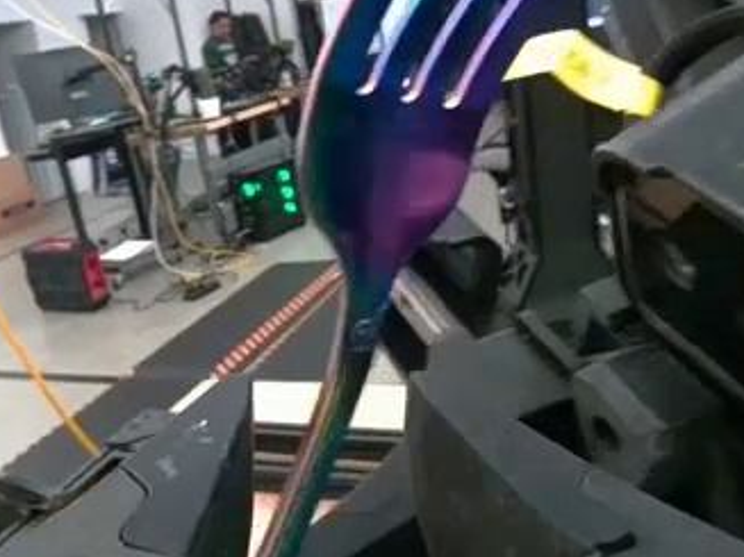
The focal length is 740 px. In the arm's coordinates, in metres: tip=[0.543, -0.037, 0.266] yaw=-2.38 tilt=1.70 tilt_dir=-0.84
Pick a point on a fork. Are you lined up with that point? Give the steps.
Fork: at (412, 89)
Going straight down, the gripper lands at: (338, 417)
Error right in the picture ≈ 0.016 m
Error up in the picture ≈ -0.006 m (as if seen from straight overhead; perspective puts the point's pixel above the landing spot)
Picture right, in the arm's axes = (cos(yaw), sin(yaw)) = (cos(-2.38), sin(-2.38)) = (-0.724, -0.690)
Picture up, in the arm's axes = (-sin(yaw), cos(yaw)) = (0.690, -0.724)
Move = error right × picture right + error up × picture up = 0.016 × (-0.724, -0.690) + (-0.006) × (0.690, -0.724) = (-0.016, -0.007) m
Target = tip + move = (0.543, -0.037) + (-0.016, -0.007) = (0.527, -0.044) m
Distance to move = √((-0.016)² + (-0.007)²) = 0.017 m
Lined up (within 0.02 m)? 0.017 < 0.02, so yes
